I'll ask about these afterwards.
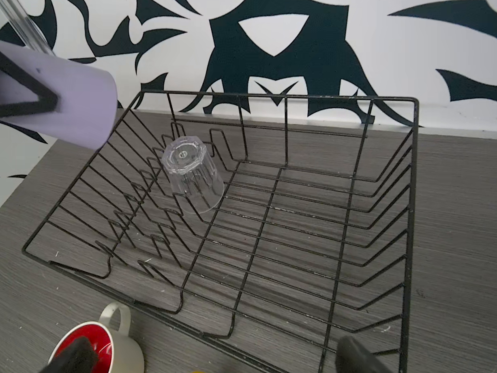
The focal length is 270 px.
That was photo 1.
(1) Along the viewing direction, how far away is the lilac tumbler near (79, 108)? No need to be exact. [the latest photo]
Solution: approximately 288 millimeters
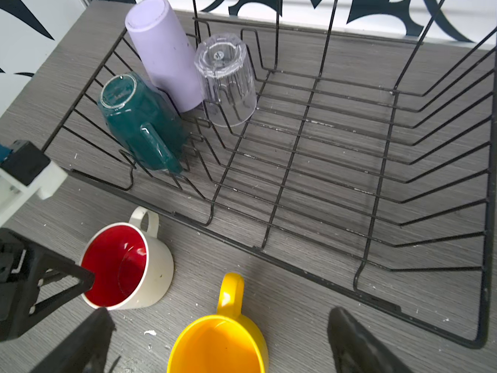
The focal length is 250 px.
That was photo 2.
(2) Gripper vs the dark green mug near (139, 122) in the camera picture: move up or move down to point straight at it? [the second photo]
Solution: up
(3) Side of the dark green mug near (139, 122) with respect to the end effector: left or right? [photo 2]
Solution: left
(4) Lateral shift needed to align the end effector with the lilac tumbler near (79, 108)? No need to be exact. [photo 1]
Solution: 140 millimeters left
